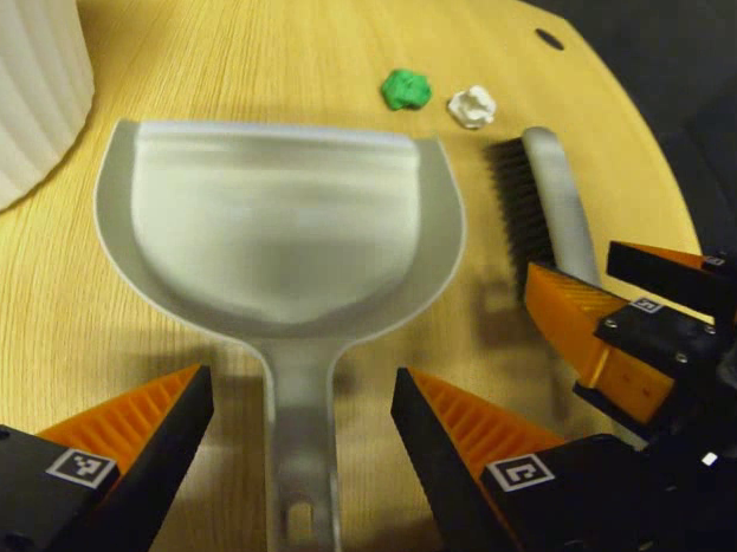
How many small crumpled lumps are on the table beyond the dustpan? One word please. Two
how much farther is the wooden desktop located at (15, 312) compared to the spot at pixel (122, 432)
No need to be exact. 4 centimetres.
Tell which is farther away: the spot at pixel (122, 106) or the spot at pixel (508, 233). The spot at pixel (508, 233).
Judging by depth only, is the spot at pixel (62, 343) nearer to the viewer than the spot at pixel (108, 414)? No.
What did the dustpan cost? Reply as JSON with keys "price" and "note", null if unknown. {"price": null, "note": "can't tell the price from the photo"}
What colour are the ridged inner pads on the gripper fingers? Orange
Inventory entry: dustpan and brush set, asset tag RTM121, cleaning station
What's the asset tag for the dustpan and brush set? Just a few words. RTM121
